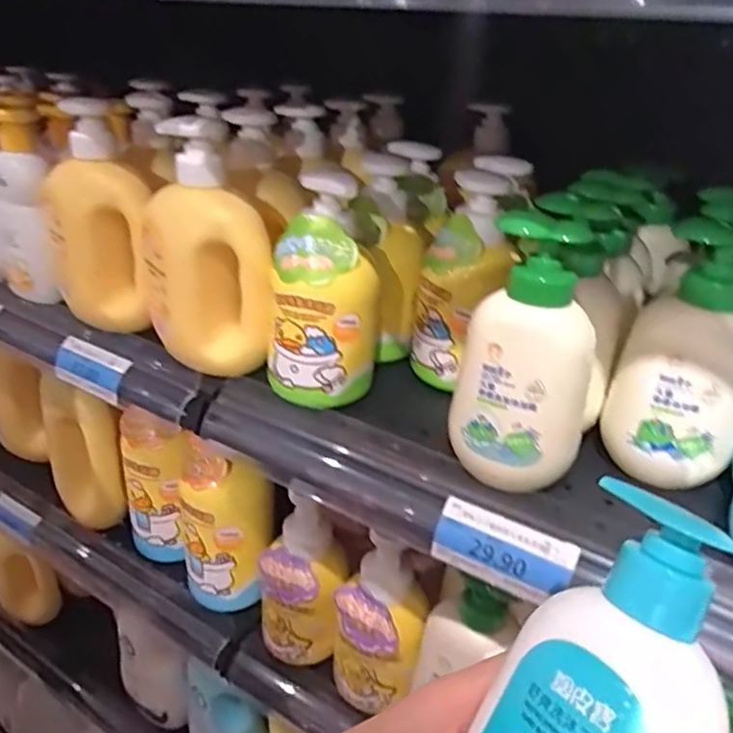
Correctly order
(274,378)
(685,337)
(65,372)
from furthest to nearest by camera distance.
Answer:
(65,372), (274,378), (685,337)

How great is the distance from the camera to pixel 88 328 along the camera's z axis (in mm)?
551

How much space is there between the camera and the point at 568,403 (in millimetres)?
355

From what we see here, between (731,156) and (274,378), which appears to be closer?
(274,378)

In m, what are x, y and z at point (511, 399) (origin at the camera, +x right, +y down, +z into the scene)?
(0.083, 0.018, 0.357)

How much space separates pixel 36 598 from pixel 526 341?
996 mm

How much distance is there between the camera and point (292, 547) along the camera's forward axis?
57.4 cm

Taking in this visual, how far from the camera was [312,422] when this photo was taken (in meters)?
0.451

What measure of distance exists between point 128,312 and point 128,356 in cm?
4.4

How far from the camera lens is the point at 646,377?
37.5cm

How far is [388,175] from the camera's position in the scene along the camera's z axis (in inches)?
19.26

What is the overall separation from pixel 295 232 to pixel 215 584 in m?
0.393

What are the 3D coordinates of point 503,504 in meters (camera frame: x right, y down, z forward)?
(0.085, 0.085, 0.389)

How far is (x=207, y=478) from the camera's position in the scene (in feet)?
1.937

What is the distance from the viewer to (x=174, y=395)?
495mm

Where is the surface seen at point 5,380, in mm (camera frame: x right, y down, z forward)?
(-466, 18, 795)

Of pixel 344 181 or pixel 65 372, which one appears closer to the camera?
pixel 344 181

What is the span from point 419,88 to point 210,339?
35.3 centimetres

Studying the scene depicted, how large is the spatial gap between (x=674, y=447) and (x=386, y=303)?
23.2 centimetres

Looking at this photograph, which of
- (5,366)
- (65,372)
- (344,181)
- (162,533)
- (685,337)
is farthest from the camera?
(5,366)

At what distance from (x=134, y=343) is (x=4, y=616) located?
75.9 centimetres

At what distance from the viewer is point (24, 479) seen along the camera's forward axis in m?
0.857

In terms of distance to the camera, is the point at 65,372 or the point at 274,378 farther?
the point at 65,372
